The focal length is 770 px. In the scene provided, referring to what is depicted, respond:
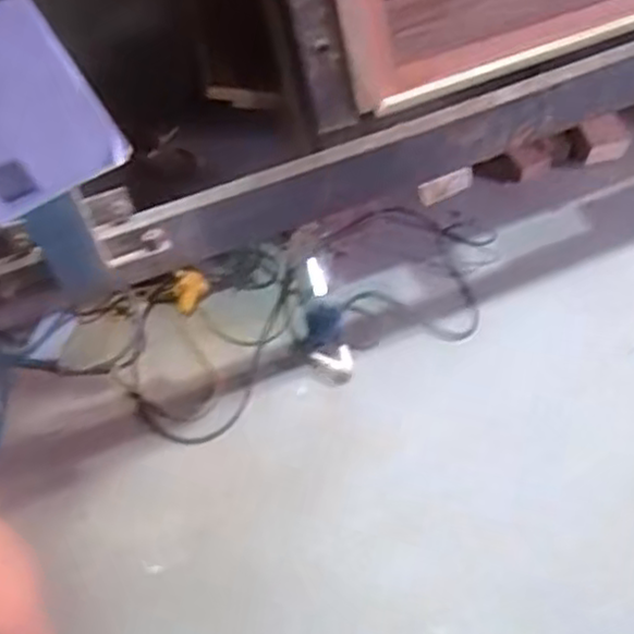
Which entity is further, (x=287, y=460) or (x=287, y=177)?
(x=287, y=460)

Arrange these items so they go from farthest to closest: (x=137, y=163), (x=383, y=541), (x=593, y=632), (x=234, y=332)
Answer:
(x=137, y=163)
(x=234, y=332)
(x=383, y=541)
(x=593, y=632)

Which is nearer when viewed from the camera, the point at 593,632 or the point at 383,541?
the point at 593,632

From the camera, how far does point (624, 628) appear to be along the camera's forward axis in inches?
48.52

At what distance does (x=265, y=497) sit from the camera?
1.416 m

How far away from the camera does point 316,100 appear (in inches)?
53.59

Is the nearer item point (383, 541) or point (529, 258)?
point (383, 541)

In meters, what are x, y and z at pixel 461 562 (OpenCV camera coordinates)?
(0.245, 0.413, 1.325)

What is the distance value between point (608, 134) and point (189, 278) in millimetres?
974

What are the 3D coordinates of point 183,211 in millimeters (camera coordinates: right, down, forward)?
(-213, -169, 1220)

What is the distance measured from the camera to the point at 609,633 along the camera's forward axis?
1233 millimetres

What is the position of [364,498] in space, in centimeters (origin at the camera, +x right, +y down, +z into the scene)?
(8.5, 32.1, 139.1)

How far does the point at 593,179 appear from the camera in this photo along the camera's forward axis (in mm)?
1698

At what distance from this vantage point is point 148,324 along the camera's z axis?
1590 millimetres

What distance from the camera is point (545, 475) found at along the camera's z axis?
136.6 centimetres

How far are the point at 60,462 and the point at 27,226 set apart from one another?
1.626 feet

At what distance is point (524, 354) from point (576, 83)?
0.509m

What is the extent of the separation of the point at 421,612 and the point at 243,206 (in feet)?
2.416

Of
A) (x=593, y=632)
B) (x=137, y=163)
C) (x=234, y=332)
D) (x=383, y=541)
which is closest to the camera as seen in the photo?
(x=593, y=632)

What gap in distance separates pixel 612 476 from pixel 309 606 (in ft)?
1.871

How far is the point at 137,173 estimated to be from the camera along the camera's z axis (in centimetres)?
192.0

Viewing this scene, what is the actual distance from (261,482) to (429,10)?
0.910 meters

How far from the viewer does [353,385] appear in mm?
1476
